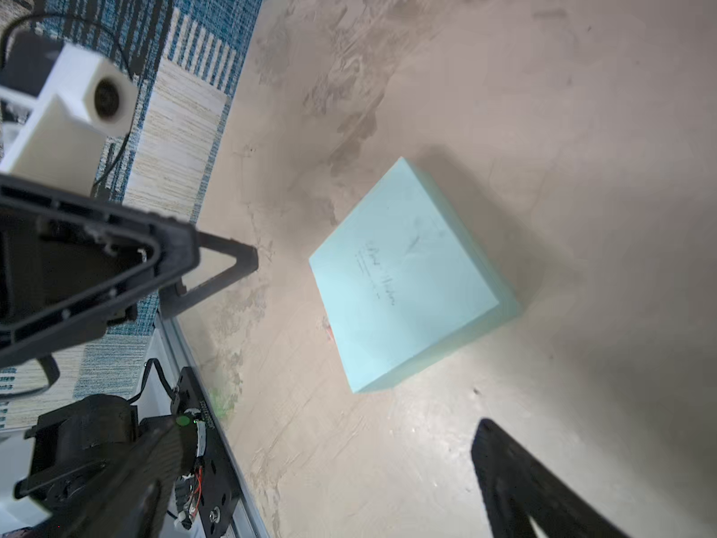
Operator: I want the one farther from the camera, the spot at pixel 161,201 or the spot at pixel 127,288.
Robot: The spot at pixel 161,201
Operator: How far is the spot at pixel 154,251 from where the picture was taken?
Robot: 0.106 metres
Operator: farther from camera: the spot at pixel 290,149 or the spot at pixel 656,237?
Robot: The spot at pixel 290,149
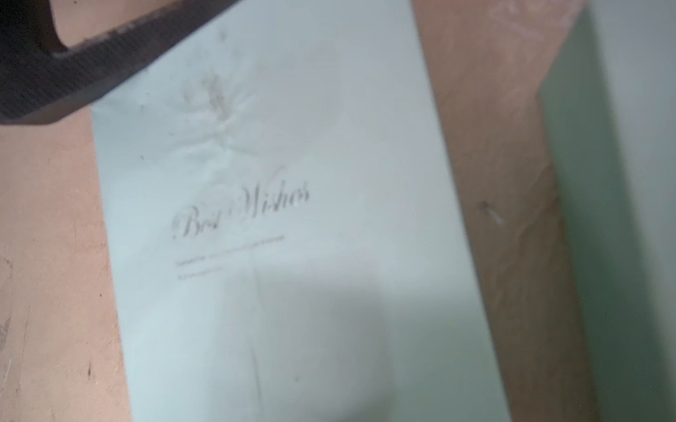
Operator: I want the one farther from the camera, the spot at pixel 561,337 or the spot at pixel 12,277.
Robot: The spot at pixel 12,277
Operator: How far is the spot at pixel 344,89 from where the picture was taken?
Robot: 0.074 metres
